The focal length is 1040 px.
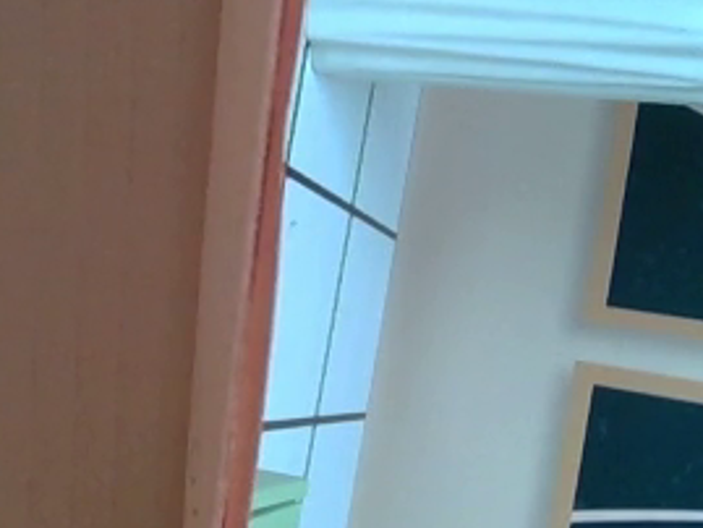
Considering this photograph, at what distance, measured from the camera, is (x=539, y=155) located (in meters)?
0.614

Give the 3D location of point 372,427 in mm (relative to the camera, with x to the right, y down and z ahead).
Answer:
(11, 96, 618)

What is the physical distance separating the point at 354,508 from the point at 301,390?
184 millimetres

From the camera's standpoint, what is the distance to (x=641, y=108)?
1.983 ft

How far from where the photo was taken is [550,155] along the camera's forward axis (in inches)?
24.10

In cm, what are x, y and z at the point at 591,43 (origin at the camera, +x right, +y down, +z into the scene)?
(7.9, -7.4, 36.5)

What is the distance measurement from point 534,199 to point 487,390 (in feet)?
0.364

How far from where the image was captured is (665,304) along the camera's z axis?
0.591 metres

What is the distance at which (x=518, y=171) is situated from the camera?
24.21 inches

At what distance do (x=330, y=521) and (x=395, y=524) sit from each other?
0.078 m

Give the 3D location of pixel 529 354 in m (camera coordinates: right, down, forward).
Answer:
(0.096, 0.050, 0.603)

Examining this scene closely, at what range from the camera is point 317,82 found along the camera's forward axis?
1.362ft

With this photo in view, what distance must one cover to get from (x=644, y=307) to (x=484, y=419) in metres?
0.105

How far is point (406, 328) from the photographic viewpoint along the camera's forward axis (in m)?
0.618

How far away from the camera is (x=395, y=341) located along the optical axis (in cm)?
61.9

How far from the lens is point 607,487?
1.925 ft
